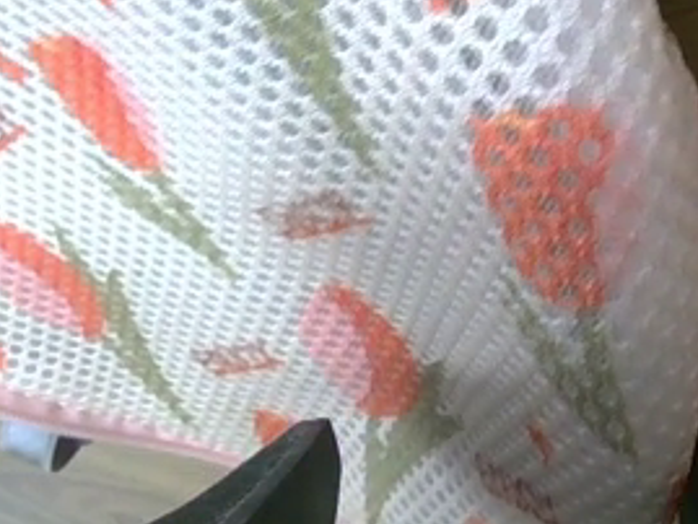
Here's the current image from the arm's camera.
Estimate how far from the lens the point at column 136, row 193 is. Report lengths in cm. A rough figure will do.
approximately 16cm
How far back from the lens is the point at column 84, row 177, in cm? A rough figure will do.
approximately 16cm
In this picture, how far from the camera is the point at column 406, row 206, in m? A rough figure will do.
approximately 0.13m
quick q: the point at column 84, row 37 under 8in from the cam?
yes
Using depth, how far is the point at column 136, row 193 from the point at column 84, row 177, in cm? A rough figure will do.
approximately 1cm
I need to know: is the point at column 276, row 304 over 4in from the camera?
yes
